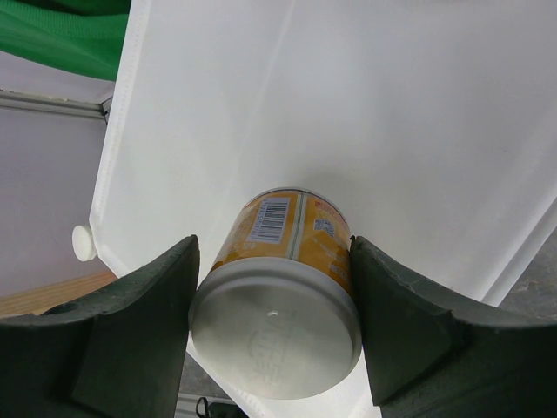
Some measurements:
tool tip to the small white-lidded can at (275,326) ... 41 mm
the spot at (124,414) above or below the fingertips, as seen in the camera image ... below
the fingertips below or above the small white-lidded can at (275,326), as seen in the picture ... above
